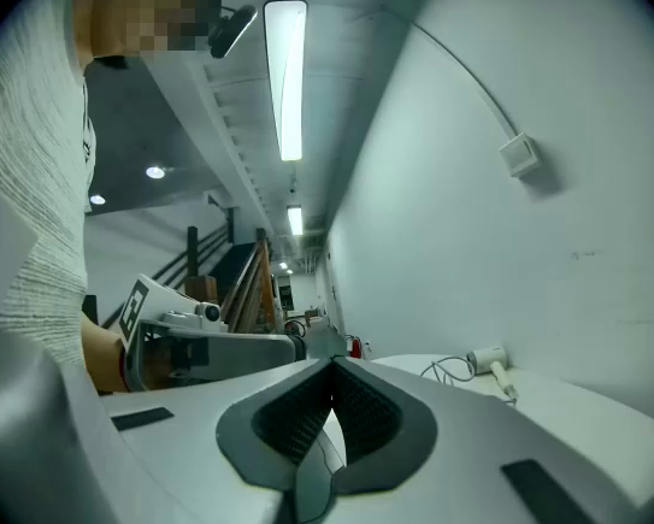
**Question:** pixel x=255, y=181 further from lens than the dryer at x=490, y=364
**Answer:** Yes.

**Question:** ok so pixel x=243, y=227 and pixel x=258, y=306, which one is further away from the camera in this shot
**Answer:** Pixel x=243, y=227.

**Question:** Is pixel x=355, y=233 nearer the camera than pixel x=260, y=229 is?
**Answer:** Yes.

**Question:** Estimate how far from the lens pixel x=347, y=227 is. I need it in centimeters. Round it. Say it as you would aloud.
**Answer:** Two hundred fourteen centimetres.

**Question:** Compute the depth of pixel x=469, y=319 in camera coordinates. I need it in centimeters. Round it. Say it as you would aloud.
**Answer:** Fifty-five centimetres.

